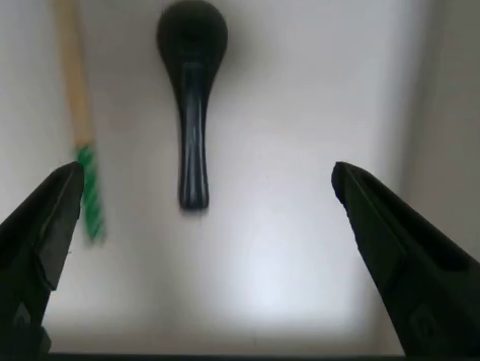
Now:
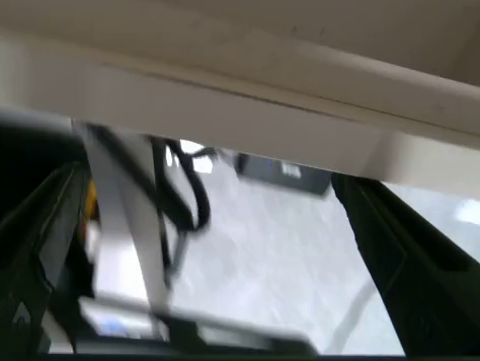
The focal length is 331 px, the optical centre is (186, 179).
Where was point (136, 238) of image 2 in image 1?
out of view
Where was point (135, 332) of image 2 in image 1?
out of view
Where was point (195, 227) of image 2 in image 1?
out of view
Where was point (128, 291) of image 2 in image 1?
out of view
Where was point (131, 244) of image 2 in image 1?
out of view
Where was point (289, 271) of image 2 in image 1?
out of view
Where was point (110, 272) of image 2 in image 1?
out of view
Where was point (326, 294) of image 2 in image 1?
out of view
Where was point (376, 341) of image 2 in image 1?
out of view
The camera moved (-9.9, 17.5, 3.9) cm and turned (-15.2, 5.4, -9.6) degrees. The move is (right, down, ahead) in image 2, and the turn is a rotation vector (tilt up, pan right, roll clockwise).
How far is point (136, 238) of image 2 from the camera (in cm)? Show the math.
Match in image 1: out of view, so can't triangulate
Depth by eye ≈ 49.3 cm
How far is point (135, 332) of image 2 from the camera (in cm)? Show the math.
Match in image 1: out of view, so can't triangulate
Depth by eye ≈ 27.4 cm
